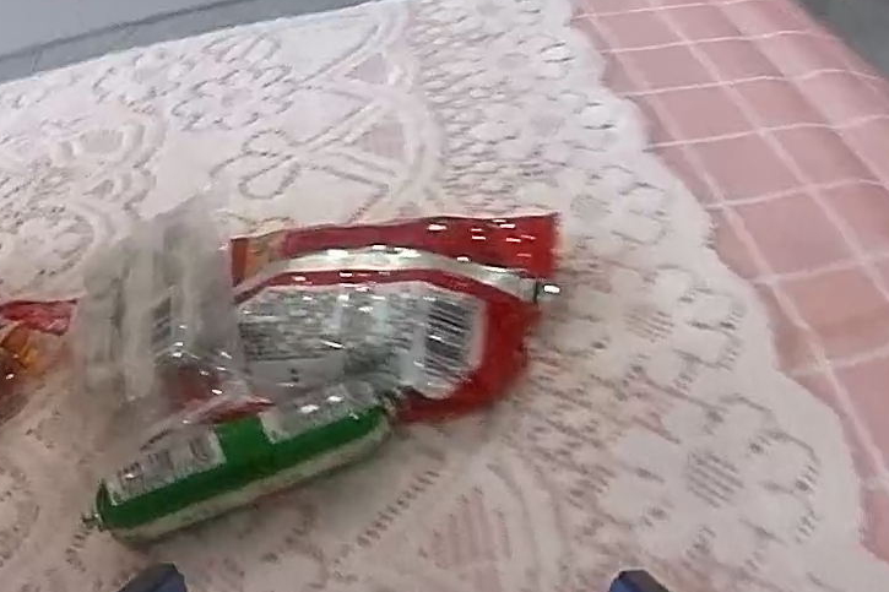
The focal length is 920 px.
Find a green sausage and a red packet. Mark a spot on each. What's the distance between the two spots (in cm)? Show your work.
Green sausage: at (243, 468), depth ≈ 24.5 cm
Red packet: at (402, 309), depth ≈ 27.2 cm
Difference across the image ≈ 6.2 cm
Depth difference = 27.2 - 24.5 = 2.7 cm
Straight-line distance = √(difference across the image² + depth difference²) = √(6.2² + 2.7²) = 6.8 cm
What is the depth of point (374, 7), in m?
0.499
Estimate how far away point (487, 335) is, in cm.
27.9
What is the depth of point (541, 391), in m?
0.275
